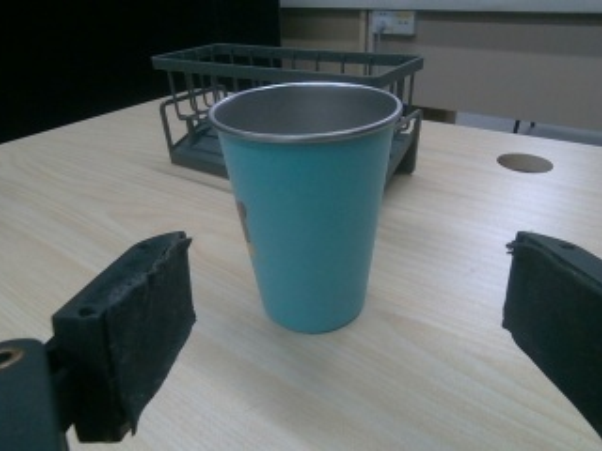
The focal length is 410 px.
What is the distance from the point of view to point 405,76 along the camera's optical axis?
1.003 feet

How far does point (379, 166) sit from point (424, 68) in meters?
1.625

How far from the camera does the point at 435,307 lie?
0.233 m

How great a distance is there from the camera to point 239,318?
23.4 cm

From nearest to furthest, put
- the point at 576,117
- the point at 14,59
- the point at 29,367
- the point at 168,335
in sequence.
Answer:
the point at 29,367, the point at 168,335, the point at 14,59, the point at 576,117

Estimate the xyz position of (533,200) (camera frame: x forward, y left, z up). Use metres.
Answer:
(0.332, -0.192, 0.021)

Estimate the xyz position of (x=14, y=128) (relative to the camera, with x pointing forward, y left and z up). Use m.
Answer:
(0.838, 0.583, 0.197)

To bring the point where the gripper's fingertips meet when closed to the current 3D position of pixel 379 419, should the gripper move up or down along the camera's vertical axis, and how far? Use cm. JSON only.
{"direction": "down", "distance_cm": 7.8}

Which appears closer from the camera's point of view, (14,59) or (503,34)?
(14,59)

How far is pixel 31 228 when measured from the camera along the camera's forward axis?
0.331m

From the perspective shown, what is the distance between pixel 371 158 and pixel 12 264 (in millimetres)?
268

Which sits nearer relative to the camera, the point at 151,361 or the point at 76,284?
the point at 151,361

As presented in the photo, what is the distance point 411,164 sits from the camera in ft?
1.243

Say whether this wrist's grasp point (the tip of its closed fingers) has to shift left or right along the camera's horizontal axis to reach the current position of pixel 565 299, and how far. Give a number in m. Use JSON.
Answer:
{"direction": "right", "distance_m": 0.040}

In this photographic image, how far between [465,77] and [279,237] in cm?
160.2

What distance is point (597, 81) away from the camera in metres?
1.302

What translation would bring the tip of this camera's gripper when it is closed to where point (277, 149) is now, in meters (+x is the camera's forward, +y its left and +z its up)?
(0.043, 0.020, 0.035)

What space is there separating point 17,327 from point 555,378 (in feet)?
0.866

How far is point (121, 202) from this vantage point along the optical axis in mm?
364

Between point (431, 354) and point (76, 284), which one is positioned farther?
point (76, 284)

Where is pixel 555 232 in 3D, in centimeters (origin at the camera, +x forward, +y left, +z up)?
(29.2, -18.6, -0.5)

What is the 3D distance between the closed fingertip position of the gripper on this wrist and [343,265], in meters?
0.086

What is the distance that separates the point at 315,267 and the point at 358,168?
53 millimetres

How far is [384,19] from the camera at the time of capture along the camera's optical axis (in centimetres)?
156.1

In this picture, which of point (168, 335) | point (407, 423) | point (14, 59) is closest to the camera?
point (168, 335)

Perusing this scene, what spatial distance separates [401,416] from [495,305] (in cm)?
9.5

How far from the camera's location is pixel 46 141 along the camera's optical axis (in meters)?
0.509
